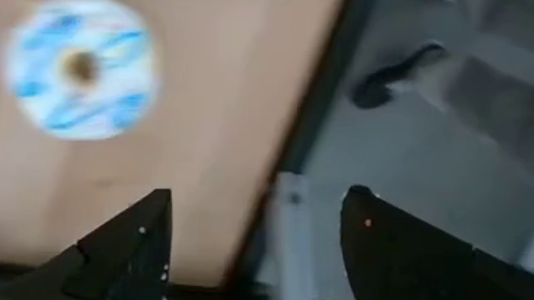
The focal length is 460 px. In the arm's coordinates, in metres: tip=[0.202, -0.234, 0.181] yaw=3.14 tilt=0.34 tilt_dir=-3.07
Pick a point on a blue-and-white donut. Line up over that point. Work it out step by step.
Blue-and-white donut: at (81, 69)
Going straight down, the gripper lands at: (124, 78)
Gap right in the image ≈ -0.022 m
Gap up in the image ≈ 0.004 m
Image right, in the arm's axes = (cos(yaw), sin(yaw)) = (cos(3.14), sin(3.14)) = (-1.000, 0.002)
Image up, in the arm's axes = (-sin(yaw), cos(yaw)) = (-0.002, -1.000)
Move = gap right × image right + gap up × image up = -0.022 × (-1.000, 0.002) + 0.004 × (-0.002, -1.000) = (0.022, -0.004) m
Target = tip + move = (0.202, -0.234) + (0.022, -0.004) = (0.224, -0.238) m
Distance to move = √(0.022² + (-0.004)²) = 0.022 m
Lined up to begin with (within 0.02 m)? 0.022 ≥ 0.02, so no
